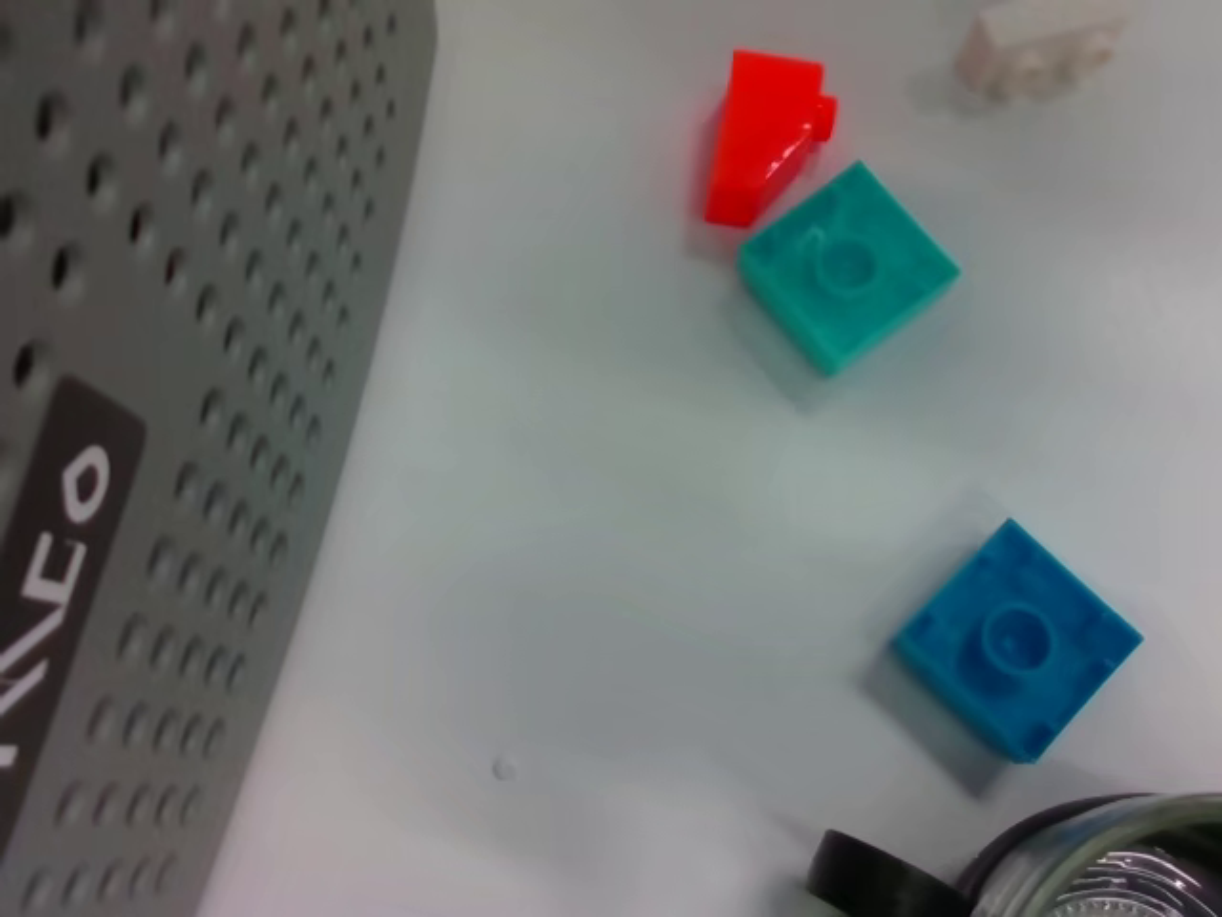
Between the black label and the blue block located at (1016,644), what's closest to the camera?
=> The black label sits closer.
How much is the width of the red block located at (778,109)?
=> Probably around 2.0cm.
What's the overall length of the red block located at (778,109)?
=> 3.2cm end to end.
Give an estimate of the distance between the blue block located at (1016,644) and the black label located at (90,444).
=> Straight line: 16.2cm.
